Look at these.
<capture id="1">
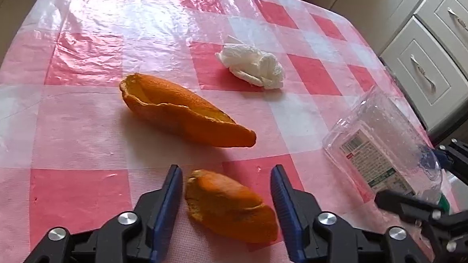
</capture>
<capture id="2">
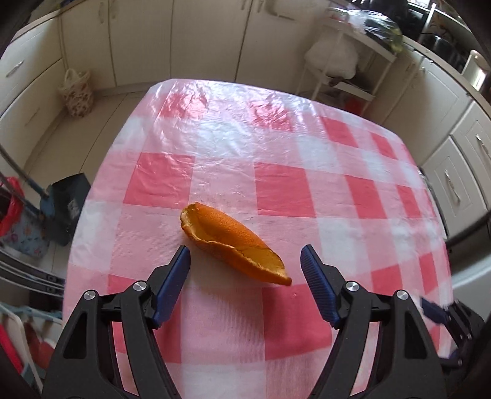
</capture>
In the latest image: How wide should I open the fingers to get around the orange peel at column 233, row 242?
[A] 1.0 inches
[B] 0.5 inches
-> A
